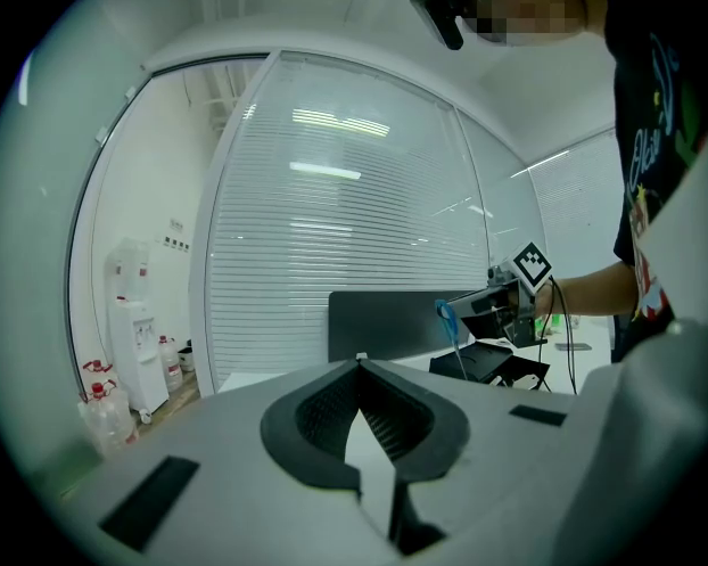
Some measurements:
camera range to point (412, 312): 23 inches.
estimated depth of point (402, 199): 25 inches.
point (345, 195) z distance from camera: 22 inches.
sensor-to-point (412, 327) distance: 23 inches.
